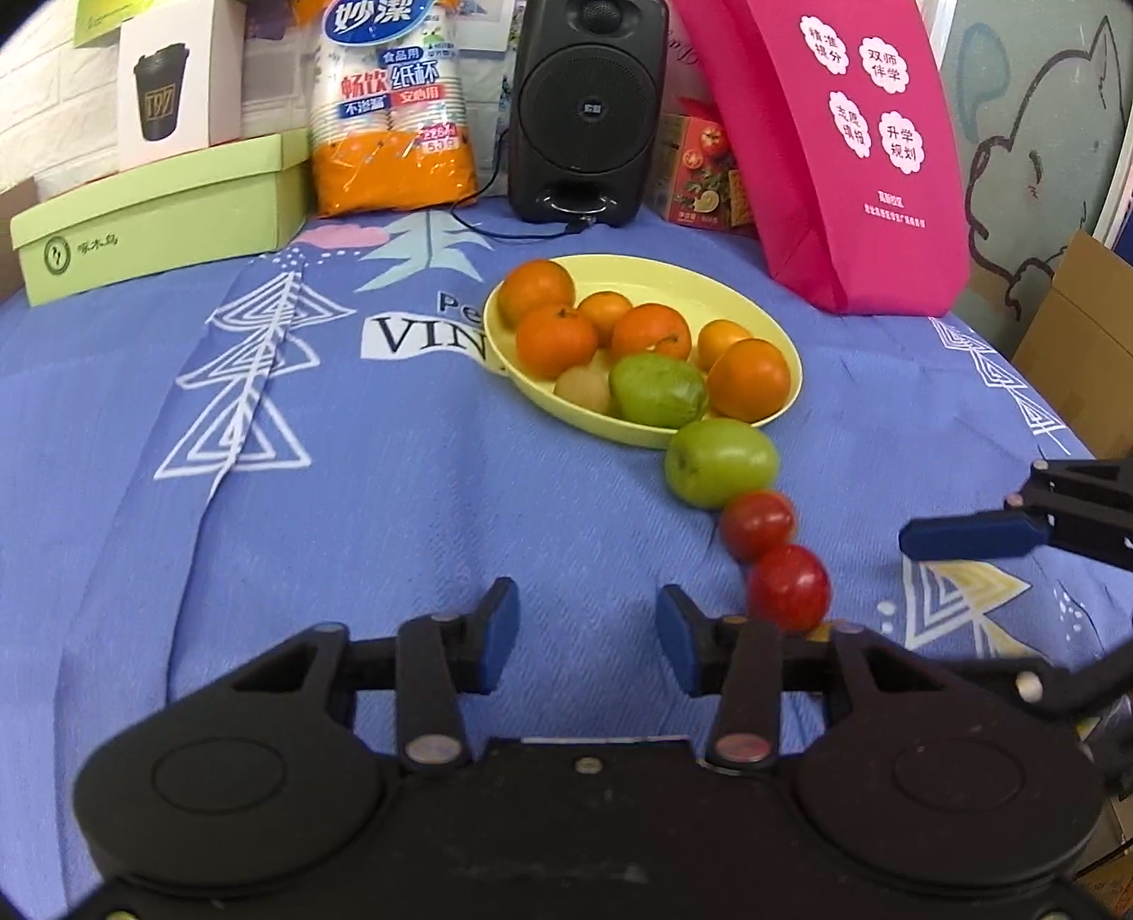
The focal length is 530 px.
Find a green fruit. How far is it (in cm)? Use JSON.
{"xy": [721, 461], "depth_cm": 19.8}
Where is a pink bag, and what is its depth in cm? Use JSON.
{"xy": [850, 142], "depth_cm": 36.9}
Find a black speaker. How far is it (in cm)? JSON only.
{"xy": [587, 106], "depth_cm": 35.6}
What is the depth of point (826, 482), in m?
0.237
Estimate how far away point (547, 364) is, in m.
0.252
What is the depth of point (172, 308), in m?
0.256
